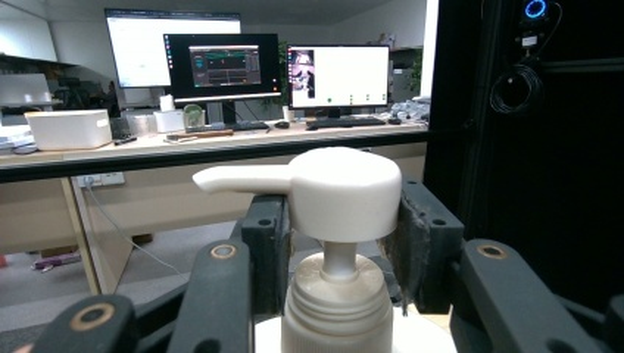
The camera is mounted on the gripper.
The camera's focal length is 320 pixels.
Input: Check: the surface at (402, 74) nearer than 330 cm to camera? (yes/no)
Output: No
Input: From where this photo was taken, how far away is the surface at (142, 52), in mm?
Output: 3557 mm
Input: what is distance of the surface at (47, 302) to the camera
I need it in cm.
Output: 151.8 cm
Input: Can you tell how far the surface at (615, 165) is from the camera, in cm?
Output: 96.1 cm
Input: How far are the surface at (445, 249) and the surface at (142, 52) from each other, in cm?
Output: 422.2 cm
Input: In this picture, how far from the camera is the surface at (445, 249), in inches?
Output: 3.0 in
